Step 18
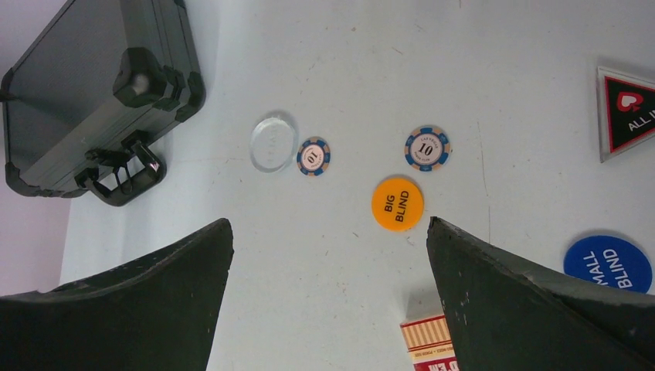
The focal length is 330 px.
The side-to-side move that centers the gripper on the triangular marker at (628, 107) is 21 cm right.
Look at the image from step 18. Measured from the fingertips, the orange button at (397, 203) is 17 cm away.
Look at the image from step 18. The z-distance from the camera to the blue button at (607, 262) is 23 cm.
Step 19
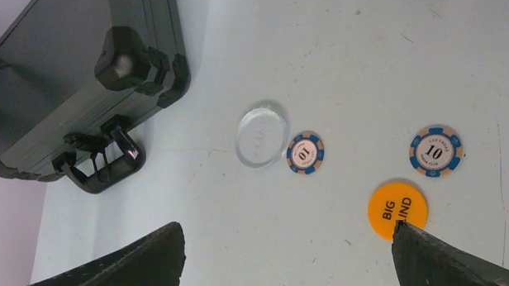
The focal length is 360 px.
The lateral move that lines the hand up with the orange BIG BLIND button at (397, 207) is 9 cm right.
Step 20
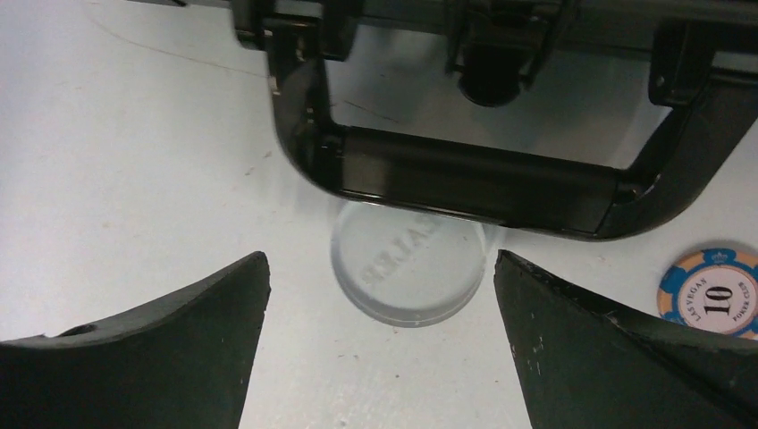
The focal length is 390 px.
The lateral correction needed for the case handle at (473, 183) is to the right.
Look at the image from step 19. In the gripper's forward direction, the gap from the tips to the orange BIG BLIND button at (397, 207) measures 9 cm.
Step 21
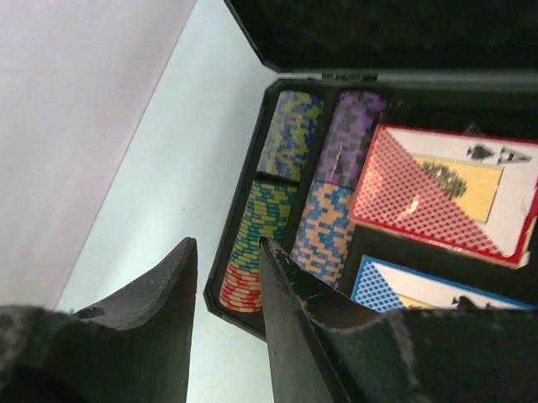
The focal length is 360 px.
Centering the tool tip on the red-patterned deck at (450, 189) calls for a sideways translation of 13 cm right.
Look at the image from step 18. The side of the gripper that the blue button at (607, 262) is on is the right.
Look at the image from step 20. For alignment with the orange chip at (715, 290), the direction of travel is right.
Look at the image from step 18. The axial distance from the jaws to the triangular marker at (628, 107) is 11 cm.
